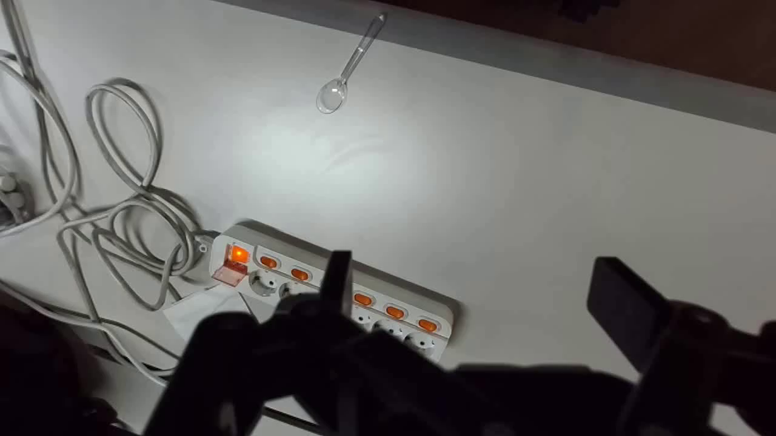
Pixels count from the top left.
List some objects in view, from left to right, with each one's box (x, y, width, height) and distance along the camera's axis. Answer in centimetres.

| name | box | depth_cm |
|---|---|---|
| gray power cable | [0, 0, 198, 383] | 61.1 |
| white paper | [162, 285, 88, 57] | 64.4 |
| white power strip | [209, 223, 244, 139] | 55.5 |
| clear plastic spoon | [316, 14, 70, 100] | 49.1 |

